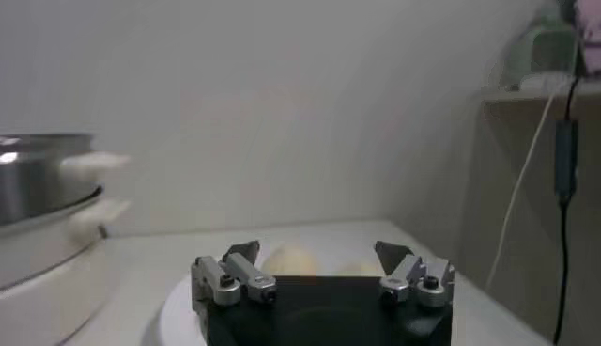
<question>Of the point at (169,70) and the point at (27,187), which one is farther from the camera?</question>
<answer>the point at (169,70)</answer>
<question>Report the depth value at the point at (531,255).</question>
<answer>I'd estimate 81.5 centimeters.</answer>
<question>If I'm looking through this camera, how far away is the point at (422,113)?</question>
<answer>Maybe 69.5 centimeters.</answer>
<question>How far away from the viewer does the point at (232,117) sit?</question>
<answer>61.9 centimeters, roughly.</answer>
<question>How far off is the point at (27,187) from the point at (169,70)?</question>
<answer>I'd say 36.6 centimeters.</answer>
